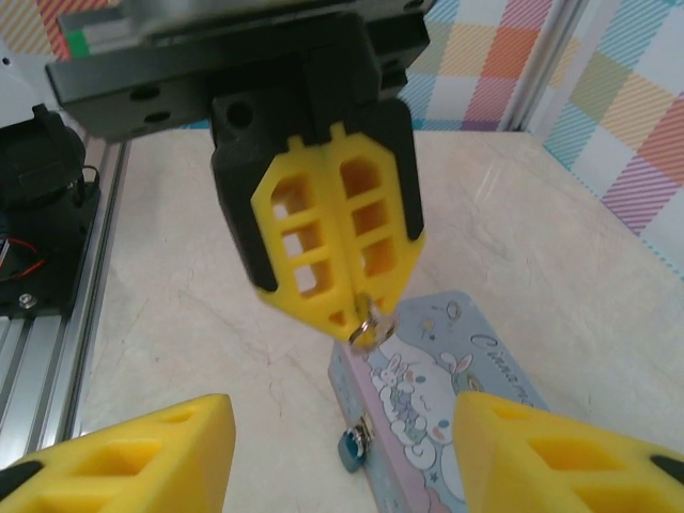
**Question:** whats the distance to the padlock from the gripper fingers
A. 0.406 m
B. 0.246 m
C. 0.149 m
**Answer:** B

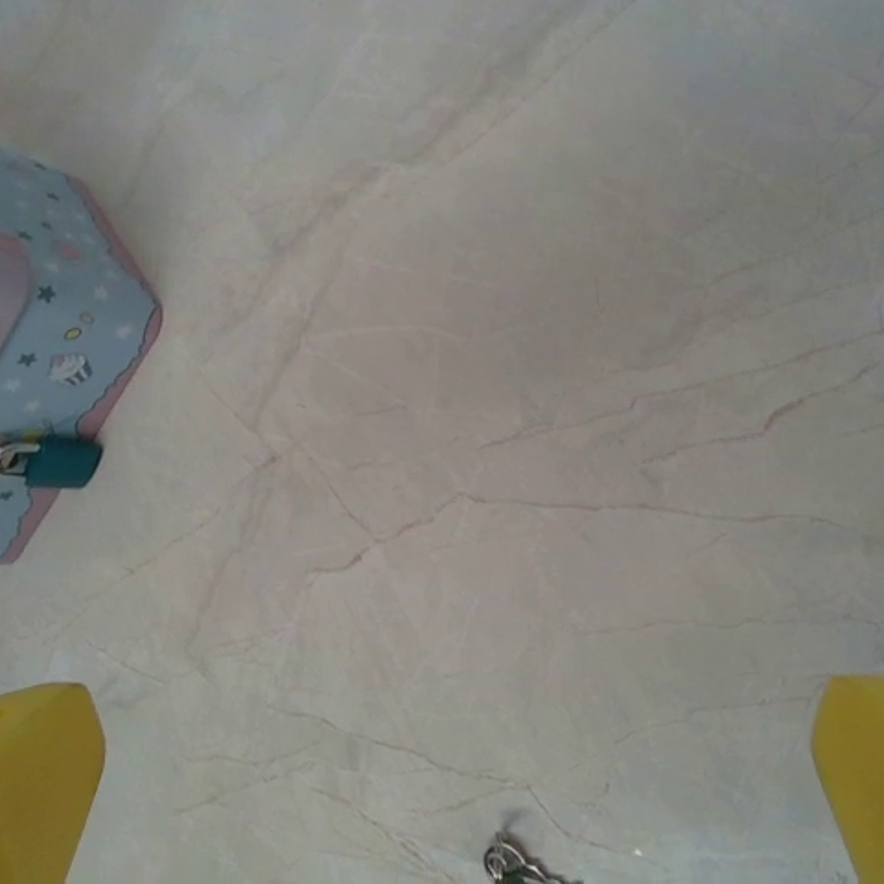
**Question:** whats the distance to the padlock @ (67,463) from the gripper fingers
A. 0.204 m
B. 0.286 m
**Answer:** B

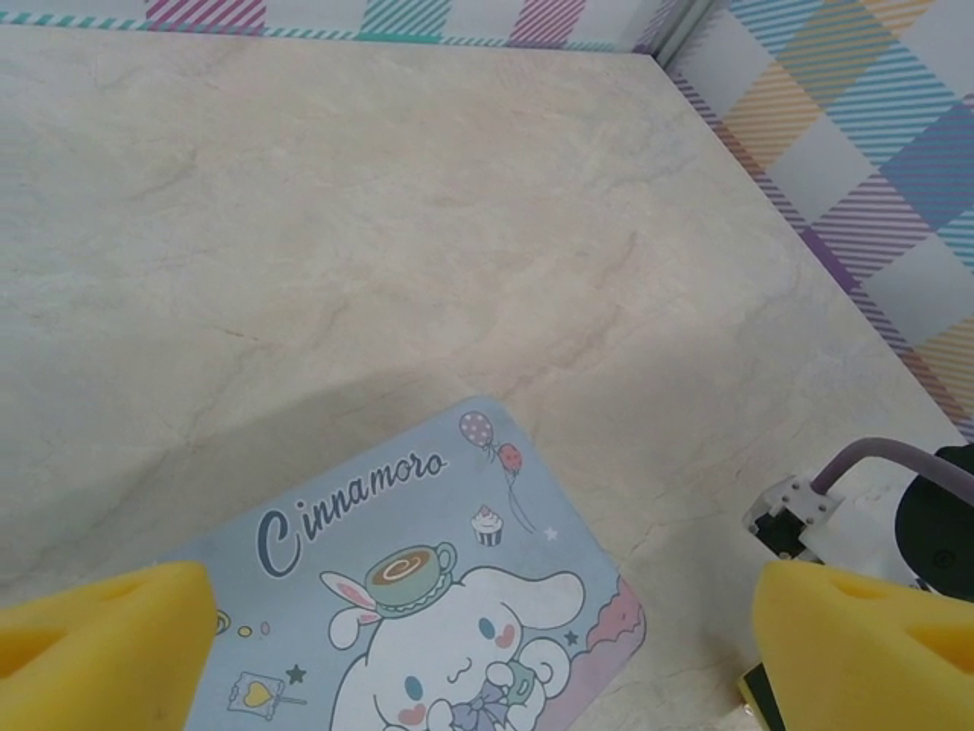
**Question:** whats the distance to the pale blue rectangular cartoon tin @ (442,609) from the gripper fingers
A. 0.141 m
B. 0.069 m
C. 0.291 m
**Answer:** A

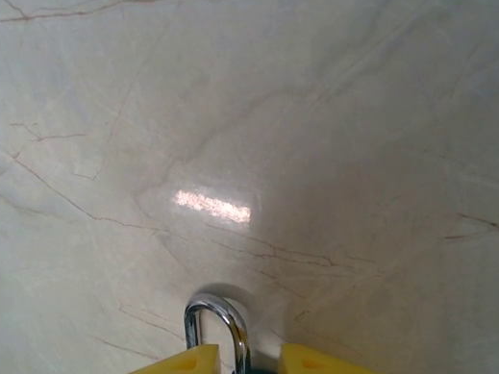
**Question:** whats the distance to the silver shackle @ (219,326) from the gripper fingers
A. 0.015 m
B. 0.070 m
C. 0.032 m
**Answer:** A

